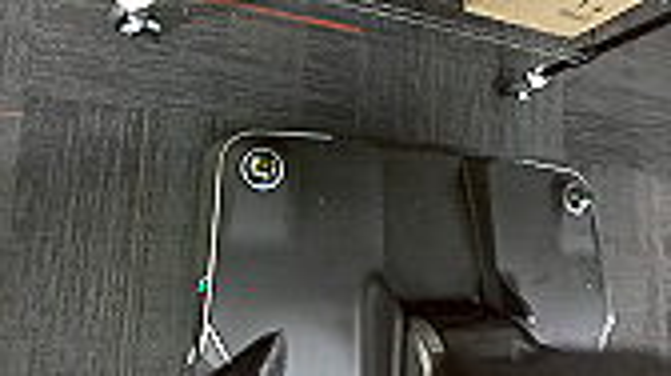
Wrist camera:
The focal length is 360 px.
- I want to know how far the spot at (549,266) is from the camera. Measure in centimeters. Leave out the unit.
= 58.9
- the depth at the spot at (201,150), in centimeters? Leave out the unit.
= 71.6
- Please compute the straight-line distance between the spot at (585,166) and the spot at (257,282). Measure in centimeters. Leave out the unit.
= 104.6
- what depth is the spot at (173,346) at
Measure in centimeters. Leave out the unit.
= 67.4
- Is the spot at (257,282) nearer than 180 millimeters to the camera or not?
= No.
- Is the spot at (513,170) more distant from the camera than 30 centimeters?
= Yes.
